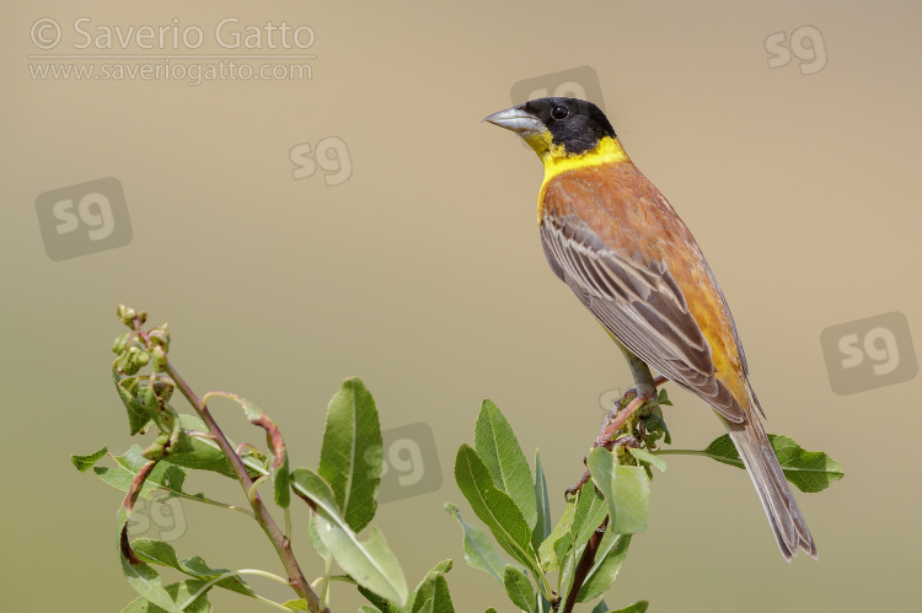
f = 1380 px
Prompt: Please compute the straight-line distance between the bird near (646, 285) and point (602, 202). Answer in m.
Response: around 0.037 m

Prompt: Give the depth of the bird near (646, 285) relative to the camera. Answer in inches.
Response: around 16.0 in

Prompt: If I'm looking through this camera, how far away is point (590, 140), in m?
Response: around 0.470 m

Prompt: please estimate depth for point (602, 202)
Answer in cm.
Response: around 43.0 cm

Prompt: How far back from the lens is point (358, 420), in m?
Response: around 0.218 m

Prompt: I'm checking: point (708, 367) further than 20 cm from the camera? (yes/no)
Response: yes

